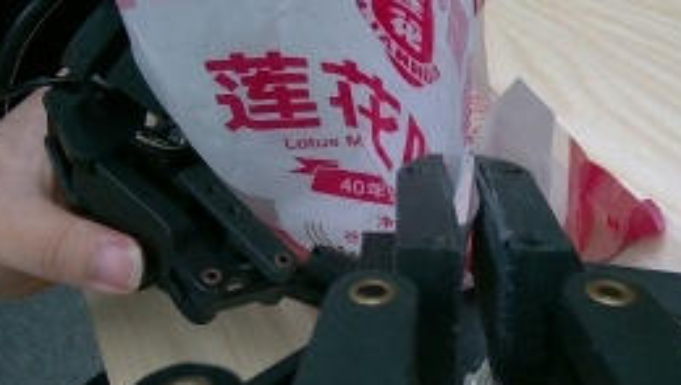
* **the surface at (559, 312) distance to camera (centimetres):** 7.0
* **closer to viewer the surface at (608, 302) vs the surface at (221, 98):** surface at (608, 302)
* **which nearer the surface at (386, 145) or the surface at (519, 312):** surface at (519, 312)
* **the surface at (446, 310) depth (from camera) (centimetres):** 7.7
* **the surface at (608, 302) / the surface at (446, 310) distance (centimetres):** 2.1
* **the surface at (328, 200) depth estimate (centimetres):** 15.5
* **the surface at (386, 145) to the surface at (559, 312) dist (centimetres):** 6.8
